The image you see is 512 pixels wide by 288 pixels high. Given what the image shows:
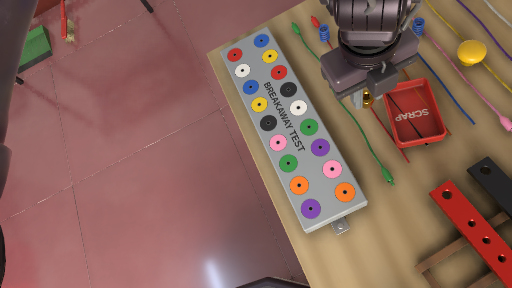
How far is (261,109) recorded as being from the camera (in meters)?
0.667

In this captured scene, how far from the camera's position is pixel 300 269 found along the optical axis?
1.340m

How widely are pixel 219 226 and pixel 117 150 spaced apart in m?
0.658

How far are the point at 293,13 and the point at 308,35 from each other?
2.69 inches

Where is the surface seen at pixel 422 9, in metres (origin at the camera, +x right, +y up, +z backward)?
(0.316, 0.255, -0.689)

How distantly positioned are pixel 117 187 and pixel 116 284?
42.1 centimetres

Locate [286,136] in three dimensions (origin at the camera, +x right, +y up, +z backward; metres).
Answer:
(0.053, 0.013, -0.635)

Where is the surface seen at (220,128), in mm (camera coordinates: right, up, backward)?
(-161, 70, -1644)

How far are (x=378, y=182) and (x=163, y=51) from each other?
157.1 centimetres

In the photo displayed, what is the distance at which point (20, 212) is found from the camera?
1765 mm

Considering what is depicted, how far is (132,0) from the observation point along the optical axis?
2103mm

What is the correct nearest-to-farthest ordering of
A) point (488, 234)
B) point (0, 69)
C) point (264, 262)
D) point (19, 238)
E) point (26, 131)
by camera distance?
point (0, 69)
point (488, 234)
point (264, 262)
point (19, 238)
point (26, 131)

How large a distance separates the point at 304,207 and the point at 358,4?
33.8 cm

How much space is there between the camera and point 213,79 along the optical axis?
5.745 feet

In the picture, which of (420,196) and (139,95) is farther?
(139,95)

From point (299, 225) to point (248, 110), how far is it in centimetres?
22.7

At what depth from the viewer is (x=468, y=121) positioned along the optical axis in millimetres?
593

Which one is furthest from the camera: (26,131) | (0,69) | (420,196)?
(26,131)

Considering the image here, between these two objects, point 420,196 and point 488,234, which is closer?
point 488,234

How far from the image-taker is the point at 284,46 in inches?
29.15

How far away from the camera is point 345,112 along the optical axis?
0.655m

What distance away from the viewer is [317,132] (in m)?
0.623

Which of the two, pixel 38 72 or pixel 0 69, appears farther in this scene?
pixel 38 72
